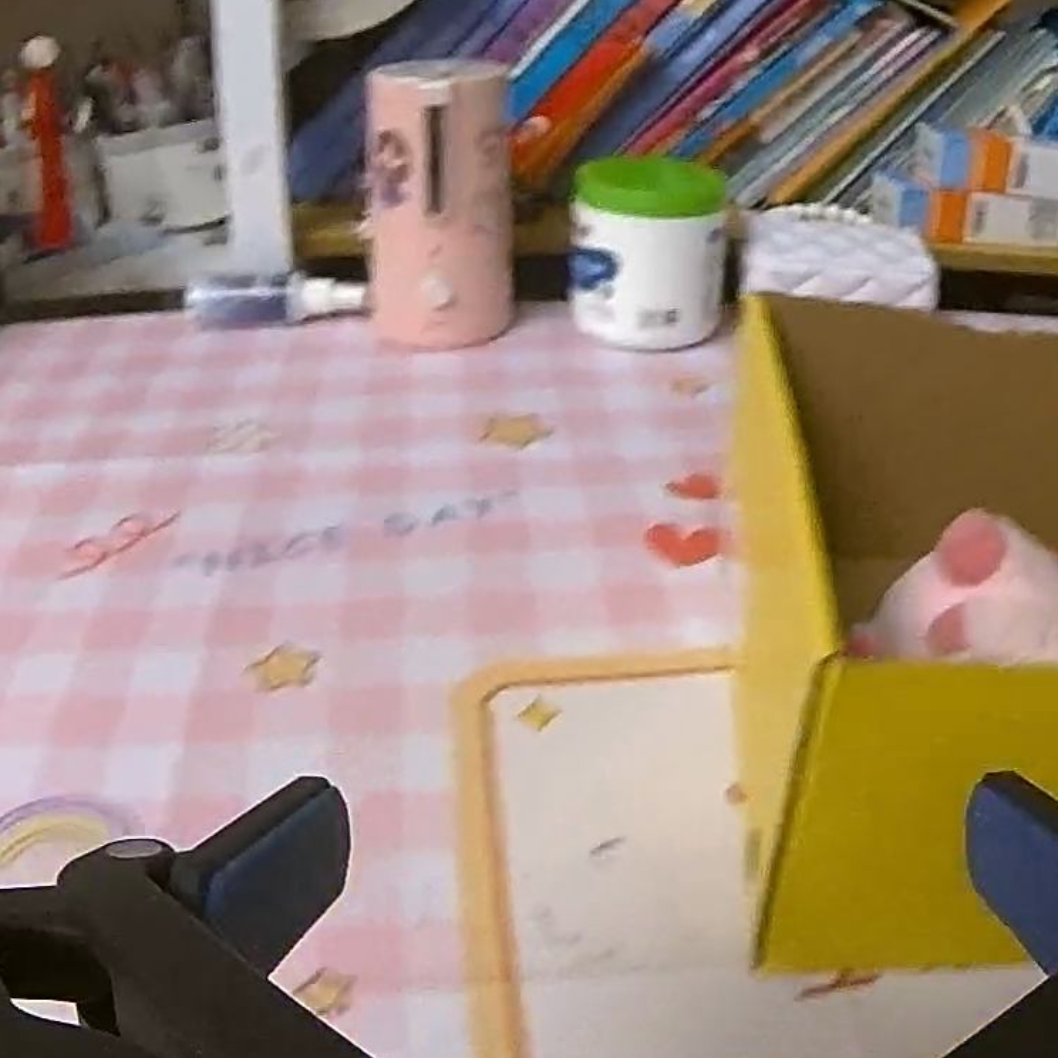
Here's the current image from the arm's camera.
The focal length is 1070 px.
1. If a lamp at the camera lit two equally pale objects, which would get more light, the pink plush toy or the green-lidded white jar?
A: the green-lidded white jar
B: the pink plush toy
B
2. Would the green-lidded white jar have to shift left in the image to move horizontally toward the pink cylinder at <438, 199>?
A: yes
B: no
A
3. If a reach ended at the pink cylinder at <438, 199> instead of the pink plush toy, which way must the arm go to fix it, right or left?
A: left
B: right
B
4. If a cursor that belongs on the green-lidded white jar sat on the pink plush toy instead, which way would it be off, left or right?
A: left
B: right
B
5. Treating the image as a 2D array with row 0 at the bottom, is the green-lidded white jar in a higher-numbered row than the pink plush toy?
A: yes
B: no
A
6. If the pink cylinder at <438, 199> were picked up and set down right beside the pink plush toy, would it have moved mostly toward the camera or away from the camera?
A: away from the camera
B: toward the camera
B
